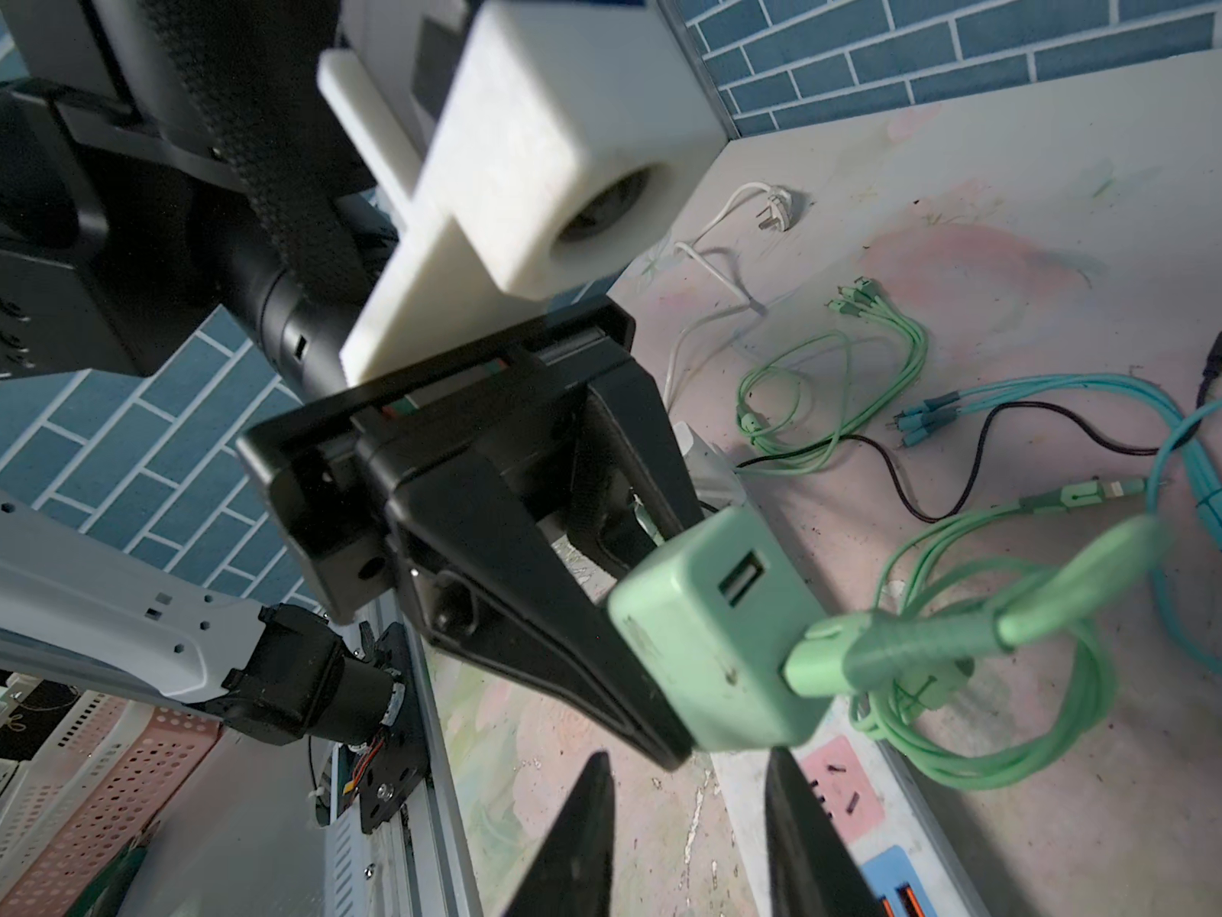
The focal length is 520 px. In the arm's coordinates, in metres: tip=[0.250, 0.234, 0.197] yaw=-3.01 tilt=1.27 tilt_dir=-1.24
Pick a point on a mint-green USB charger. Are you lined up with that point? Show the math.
Mint-green USB charger: at (711, 609)
Going straight down, the gripper lands at: (907, 878)
Gap right in the picture ~ 0.018 m, ignoring height (the point only appears left of the landing spot because of the viewpoint)
Gap up in the picture ~ 0.019 m
Picture right, in the arm's axes = (cos(yaw), sin(yaw)) = (cos(-3.01), sin(-3.01)) = (-0.991, -0.131)
Picture up, in the arm's axes = (-sin(yaw), cos(yaw)) = (0.131, -0.991)
Move = gap right * picture right + gap up * picture up = 0.018 * (-0.991, -0.131) + 0.019 * (0.131, -0.991) = (-0.015, -0.021) m
New position = tip + move = (0.250, 0.234) + (-0.015, -0.021) = (0.235, 0.213) m
Length of the move = sqrt((-0.015)**2 + (-0.021)**2) = 0.026 m
Lined up (within 0.02 m)? 0.026 >= 0.02, so no
